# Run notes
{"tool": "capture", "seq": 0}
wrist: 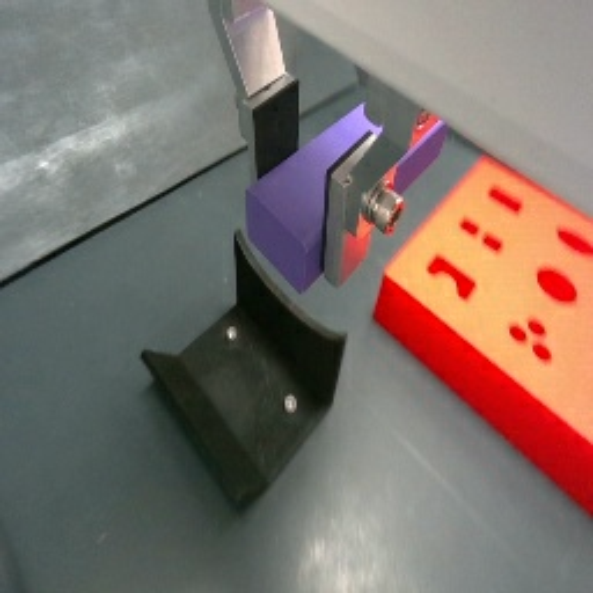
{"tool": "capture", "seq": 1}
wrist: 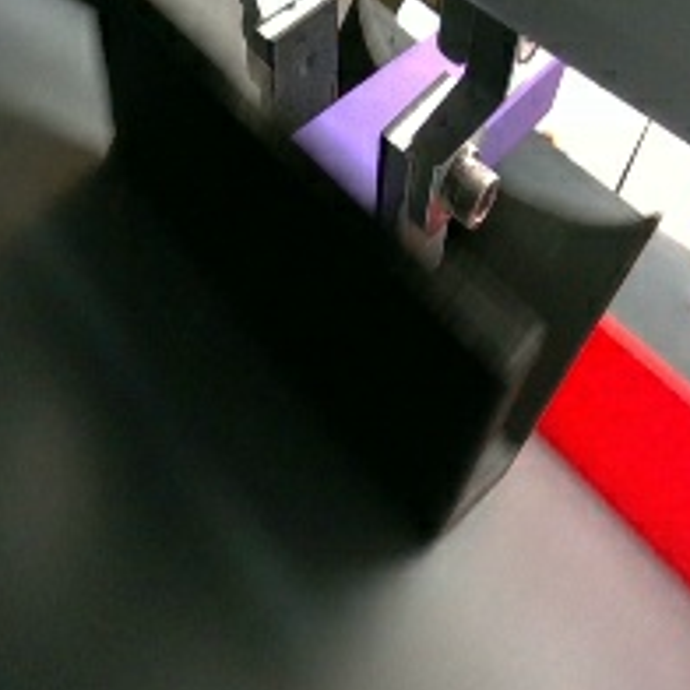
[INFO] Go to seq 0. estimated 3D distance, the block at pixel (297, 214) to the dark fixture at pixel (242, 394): 189 millimetres.
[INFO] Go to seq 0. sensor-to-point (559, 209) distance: 403 millimetres.
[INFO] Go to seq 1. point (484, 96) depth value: 107 millimetres.
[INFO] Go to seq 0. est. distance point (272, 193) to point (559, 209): 404 millimetres.
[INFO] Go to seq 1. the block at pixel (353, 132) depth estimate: 142 millimetres.
